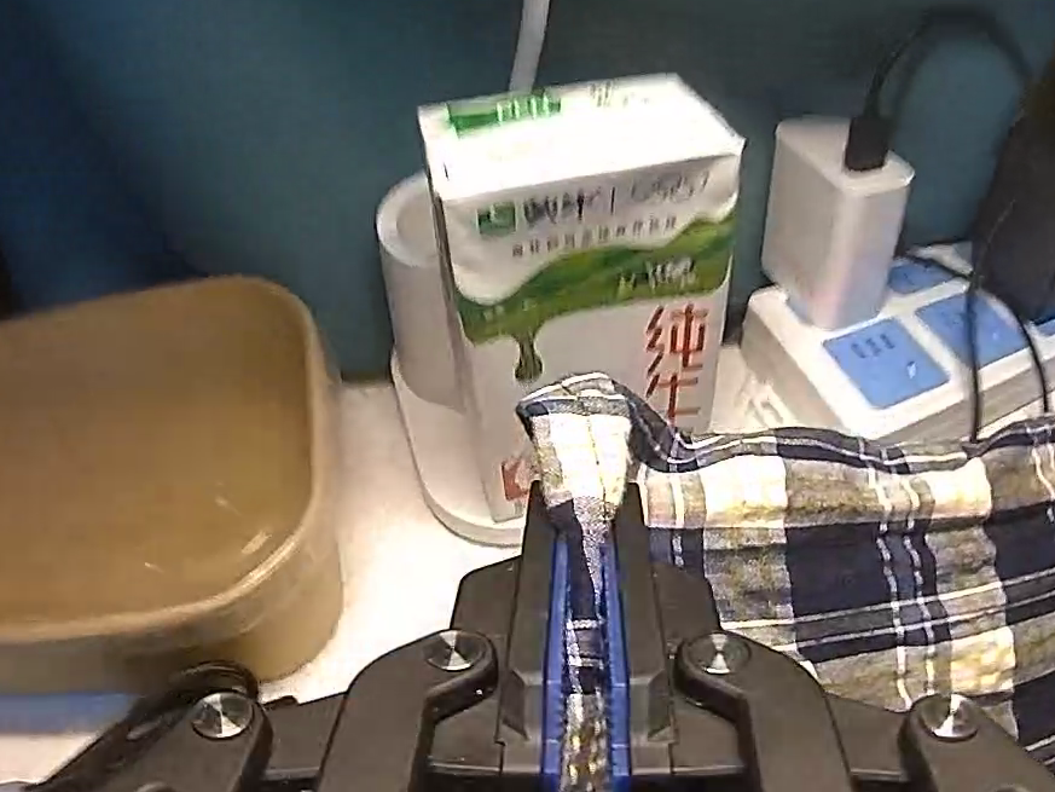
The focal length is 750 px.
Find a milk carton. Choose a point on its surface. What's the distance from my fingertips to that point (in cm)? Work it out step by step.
Where the fingertips would meet: pixel (578, 508), depth ≈ 13.1 cm
Milk carton: pixel (586, 208), depth ≈ 15.9 cm
Forward = object depth − fingertip depth = 15.9 − 13.1 = 2.8 cm
Right of the fingertips ≈ 0.2 cm
Down from the fingertips ≈ -5.7 cm
Distance = √(forward² + right² + down²) = √(2.8² + 0.2² + (-5.7)²) = 6.4 cm
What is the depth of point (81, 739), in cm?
15.3
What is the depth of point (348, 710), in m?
0.07
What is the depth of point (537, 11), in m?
0.19
